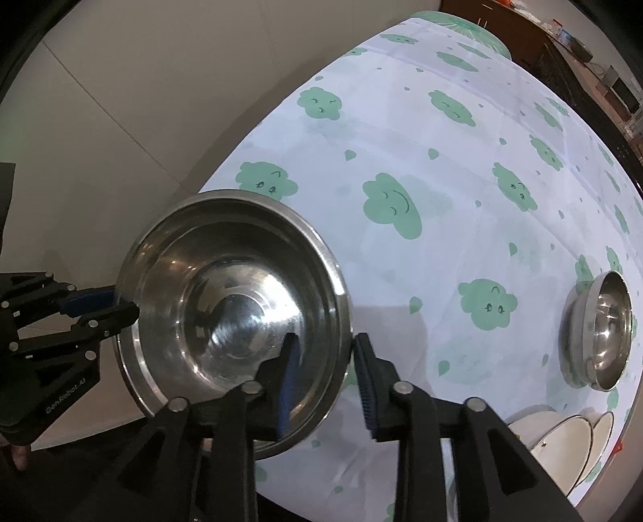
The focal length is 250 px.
Query: Is the spot at pixel x=326, y=198 nearer the camera than the spot at pixel x=200, y=236 is?
A. No
B. Yes
Result: A
Query: Tell me how far into the scene the spot at pixel x=170, y=227 sits, measured from the camera.
A. 3 inches
B. 6 inches
C. 11 inches
D. 18 inches
Result: B
Query: Estimate how far from the lens the spot at pixel x=316, y=183 is.
A. 4 inches
B. 8 inches
C. 18 inches
Result: B
Query: How much distance separates the camera from the spot at pixel x=141, y=125?
A. 7 inches
B. 11 inches
Result: B
